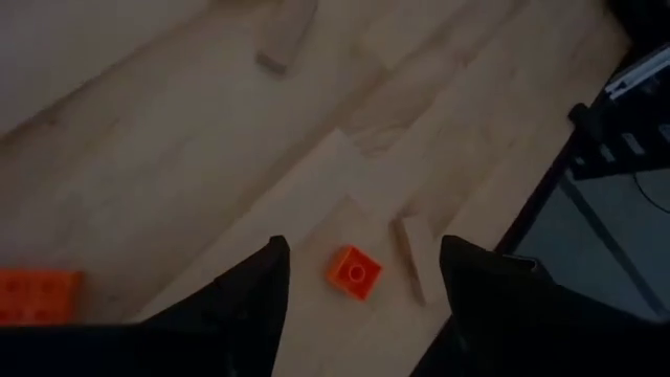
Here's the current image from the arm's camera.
how much distance between gripper fingers and the small red-orange block at <354, 271>
Answer: Measured at the fingertips, my distance to the small red-orange block at <354, 271> is 16.3 cm.
how much distance between gripper fingers and the wooden block at <289, 22>
Answer: Measured at the fingertips, my distance to the wooden block at <289, 22> is 23.3 cm.
